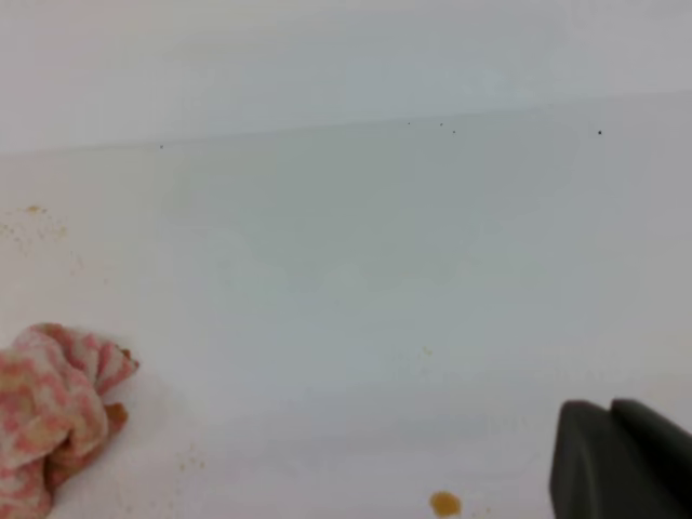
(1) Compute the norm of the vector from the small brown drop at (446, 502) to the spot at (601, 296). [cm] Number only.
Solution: 16.7
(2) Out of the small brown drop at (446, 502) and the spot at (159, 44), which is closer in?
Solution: small brown drop at (446, 502)
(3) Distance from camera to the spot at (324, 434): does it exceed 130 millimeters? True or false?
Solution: true
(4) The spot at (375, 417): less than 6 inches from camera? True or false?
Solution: false
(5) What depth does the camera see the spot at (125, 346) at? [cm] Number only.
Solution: 34.3
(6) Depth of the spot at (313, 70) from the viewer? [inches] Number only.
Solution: 22.5
